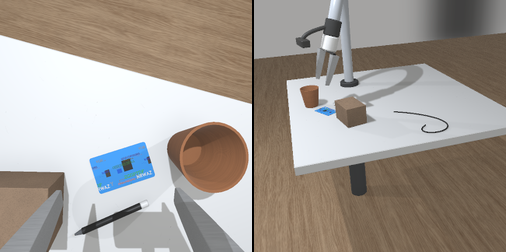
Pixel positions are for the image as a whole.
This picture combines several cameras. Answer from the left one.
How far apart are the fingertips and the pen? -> 13.8 cm
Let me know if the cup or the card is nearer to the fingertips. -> the card
